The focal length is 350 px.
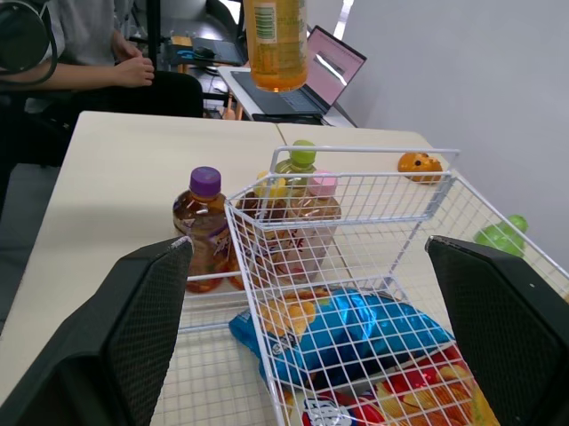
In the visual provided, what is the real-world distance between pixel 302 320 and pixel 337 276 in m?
0.174

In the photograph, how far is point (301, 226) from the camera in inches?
11.82

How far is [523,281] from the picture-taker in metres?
0.068

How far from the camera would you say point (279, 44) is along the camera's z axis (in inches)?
11.14

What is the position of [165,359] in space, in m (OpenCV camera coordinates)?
(-0.028, 0.033, 0.079)

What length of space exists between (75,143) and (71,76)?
481 mm

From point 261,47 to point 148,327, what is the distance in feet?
0.882

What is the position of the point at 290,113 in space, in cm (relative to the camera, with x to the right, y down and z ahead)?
(1.1, -30.2, 102.8)

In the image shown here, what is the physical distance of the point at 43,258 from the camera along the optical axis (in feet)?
1.274

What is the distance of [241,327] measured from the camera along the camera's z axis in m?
0.340

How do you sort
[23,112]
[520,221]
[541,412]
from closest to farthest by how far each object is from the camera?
[541,412] → [520,221] → [23,112]

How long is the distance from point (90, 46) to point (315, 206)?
40.07 inches

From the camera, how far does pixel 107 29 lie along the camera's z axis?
1046 mm

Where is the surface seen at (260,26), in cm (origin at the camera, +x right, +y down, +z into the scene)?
(-2.0, -15.0, 27.4)

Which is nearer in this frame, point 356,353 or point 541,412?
point 541,412

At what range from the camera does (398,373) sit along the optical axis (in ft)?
0.938

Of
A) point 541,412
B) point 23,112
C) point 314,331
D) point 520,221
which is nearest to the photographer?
point 541,412

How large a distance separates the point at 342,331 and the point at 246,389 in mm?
113

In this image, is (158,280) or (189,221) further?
(189,221)

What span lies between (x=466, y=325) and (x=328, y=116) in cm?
109.4

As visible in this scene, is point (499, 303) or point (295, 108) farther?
point (295, 108)

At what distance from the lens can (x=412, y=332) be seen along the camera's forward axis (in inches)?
11.79

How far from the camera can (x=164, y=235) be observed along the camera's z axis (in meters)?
0.447
